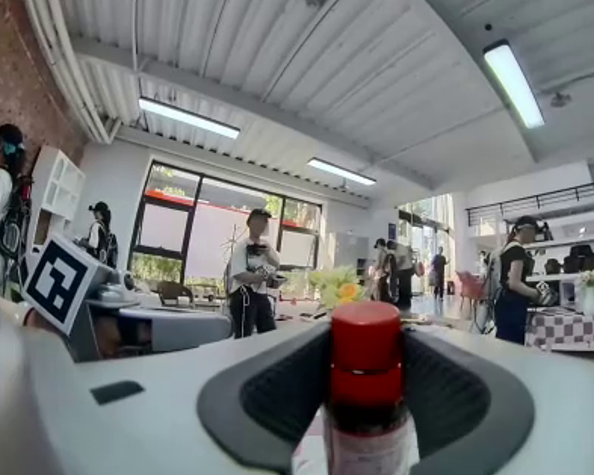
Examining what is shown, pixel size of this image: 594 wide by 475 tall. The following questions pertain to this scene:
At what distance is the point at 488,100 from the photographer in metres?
1.571

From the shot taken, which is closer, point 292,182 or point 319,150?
point 319,150

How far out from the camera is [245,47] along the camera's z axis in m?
1.738

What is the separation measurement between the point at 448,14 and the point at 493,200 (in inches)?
244.19

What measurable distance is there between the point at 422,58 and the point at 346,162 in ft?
7.631

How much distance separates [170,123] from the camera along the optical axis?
128.74 inches

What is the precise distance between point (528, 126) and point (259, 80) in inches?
112.99

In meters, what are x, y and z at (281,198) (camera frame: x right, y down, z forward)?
(-0.328, -0.795, 4.817)

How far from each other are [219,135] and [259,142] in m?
0.634

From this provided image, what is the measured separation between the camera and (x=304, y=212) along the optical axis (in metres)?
4.885

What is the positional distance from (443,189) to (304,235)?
117.67 inches

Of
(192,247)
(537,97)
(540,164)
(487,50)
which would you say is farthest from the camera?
(192,247)

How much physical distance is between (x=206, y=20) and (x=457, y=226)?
6.369 metres

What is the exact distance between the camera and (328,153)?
3.495m

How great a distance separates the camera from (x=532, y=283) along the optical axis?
1.334m

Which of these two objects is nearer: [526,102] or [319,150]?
[526,102]

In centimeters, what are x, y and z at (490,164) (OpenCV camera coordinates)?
(306.9, -114.2, 267.5)

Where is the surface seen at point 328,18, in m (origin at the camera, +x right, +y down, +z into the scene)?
(0.132, -1.674, 1.303)

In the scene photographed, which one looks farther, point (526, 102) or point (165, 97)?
point (165, 97)

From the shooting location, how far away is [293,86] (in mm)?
2171

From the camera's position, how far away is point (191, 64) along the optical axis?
202.2 centimetres

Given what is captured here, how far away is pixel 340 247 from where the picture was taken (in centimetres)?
440.9

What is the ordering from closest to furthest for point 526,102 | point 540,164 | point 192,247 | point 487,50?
point 487,50, point 526,102, point 540,164, point 192,247
